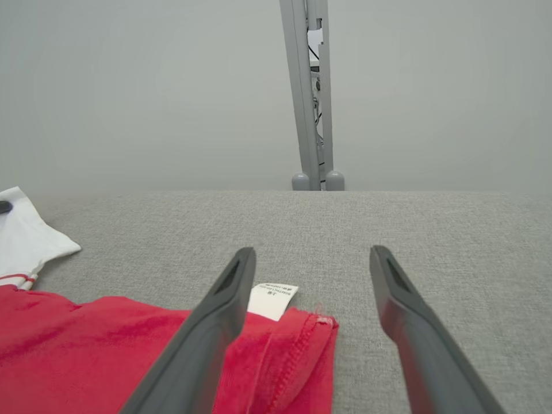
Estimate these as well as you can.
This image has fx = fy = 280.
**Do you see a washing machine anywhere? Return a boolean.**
false

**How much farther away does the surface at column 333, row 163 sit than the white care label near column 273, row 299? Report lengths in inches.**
16.6 inches

